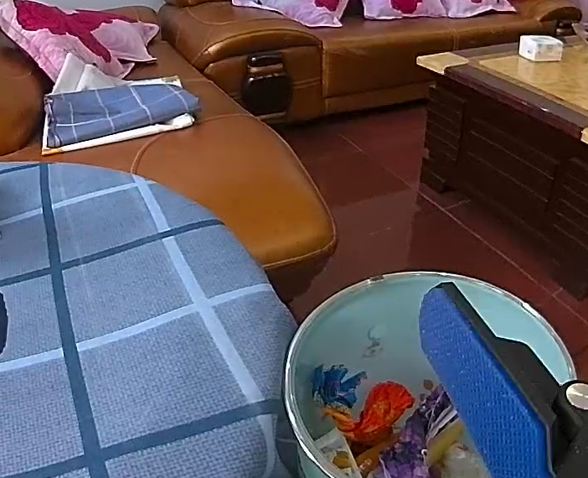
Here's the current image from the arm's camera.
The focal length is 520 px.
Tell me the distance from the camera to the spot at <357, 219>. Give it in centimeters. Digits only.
161

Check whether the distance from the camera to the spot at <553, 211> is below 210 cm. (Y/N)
Y

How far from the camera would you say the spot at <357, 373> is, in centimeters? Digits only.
43

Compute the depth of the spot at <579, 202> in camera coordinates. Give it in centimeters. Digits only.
118

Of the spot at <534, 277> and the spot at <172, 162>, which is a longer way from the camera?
spot at <534, 277>

